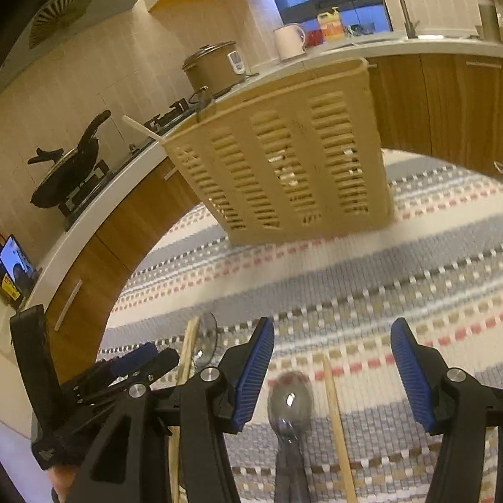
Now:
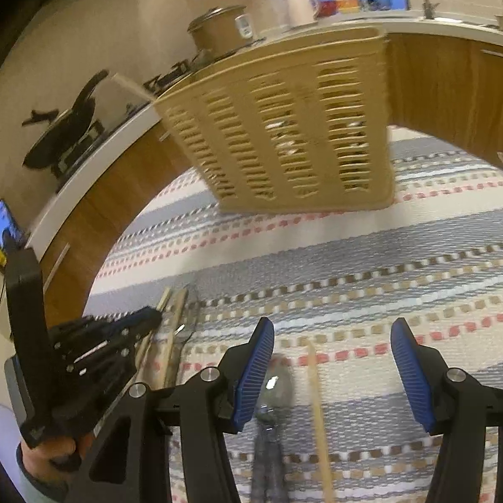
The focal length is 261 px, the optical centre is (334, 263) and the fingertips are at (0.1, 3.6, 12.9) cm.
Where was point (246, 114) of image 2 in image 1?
[249, 150]
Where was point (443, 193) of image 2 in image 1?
[440, 208]
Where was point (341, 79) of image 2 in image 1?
[333, 111]
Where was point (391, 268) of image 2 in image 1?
[396, 282]
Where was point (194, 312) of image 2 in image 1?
[211, 338]
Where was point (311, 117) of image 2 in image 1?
[309, 148]
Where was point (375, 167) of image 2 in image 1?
[372, 189]
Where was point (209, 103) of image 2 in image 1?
[214, 142]
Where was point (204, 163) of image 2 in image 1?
[212, 198]
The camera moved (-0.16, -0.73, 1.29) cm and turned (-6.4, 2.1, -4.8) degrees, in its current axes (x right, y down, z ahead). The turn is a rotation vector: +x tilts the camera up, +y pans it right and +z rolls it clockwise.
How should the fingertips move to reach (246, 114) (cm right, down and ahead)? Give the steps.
Same point in image 1: (249, 150)
Lens distortion: too large to triangulate
Estimated depth ≈ 15.4 cm
Right of the camera ≈ -6.2 cm
Down from the camera ≈ -10.4 cm
From the fingertips = (right, down, depth) - fingertips = (-6.2, -10.4, 15.4) - (0.1, 3.6, 12.9) = (-6.3, -14.0, 2.5) cm
If I closed now, would that point be between the fingertips? no
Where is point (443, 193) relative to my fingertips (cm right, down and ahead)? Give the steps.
Same point in image 1: (440, 208)
Lens distortion: too large to triangulate
Estimated depth ≈ 22.3 cm
Right of the camera ≈ 10.2 cm
Down from the camera ≈ -6.5 cm
From the fingertips = (right, down, depth) - fingertips = (10.2, -6.5, 22.3) - (0.1, 3.6, 12.9) = (10.1, -10.1, 9.4) cm
If I closed now, would that point be between the fingertips? no
